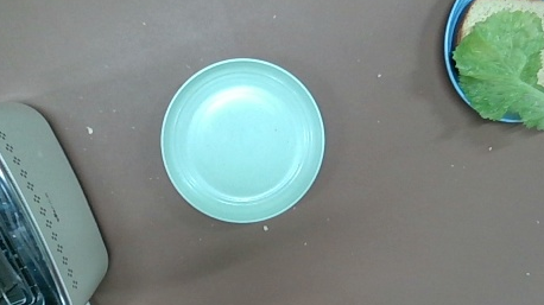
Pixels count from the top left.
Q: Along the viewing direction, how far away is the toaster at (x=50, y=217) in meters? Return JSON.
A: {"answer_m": 0.450}
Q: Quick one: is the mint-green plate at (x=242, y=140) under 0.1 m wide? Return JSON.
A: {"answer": false}
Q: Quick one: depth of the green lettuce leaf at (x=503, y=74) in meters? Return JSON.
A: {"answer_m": 0.534}
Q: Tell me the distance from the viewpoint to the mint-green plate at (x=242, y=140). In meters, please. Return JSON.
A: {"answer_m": 0.576}
